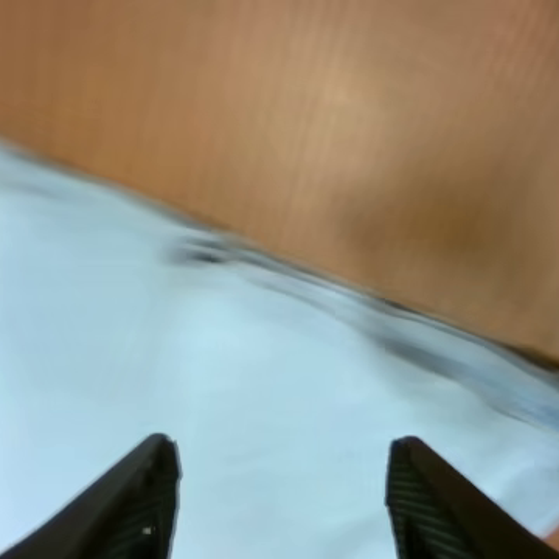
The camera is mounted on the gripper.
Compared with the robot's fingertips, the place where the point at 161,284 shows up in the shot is higher.
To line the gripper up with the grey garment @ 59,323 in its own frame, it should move 103mm to the left and 45mm down.
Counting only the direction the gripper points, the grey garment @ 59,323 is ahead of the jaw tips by 130mm.
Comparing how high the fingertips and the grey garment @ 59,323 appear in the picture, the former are lower.
